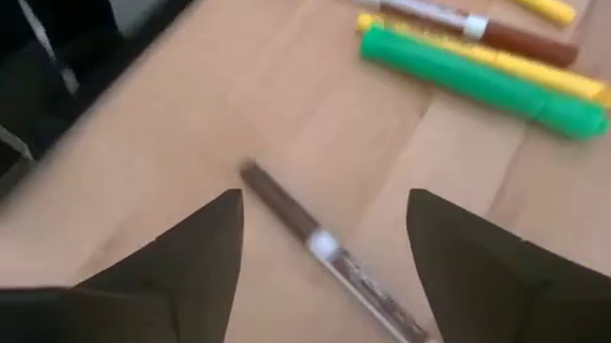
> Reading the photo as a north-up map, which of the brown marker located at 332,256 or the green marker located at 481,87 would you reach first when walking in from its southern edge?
the brown marker
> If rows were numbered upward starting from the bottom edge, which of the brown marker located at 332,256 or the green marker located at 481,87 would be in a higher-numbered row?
the green marker
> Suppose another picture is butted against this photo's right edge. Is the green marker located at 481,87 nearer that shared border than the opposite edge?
yes
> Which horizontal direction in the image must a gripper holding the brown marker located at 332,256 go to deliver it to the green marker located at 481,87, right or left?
right
